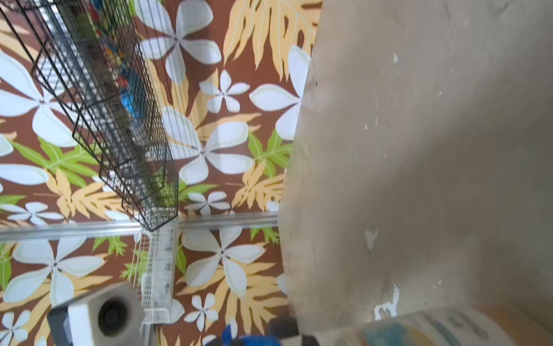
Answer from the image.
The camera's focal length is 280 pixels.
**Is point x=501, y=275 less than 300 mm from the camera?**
Yes

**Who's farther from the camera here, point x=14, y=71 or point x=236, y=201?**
Probably point x=236, y=201.

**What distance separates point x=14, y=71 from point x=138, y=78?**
About 245 mm, straight-line.

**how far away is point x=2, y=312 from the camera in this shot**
733 mm from the camera.

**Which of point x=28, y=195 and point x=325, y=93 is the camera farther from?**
Point x=28, y=195, by depth.

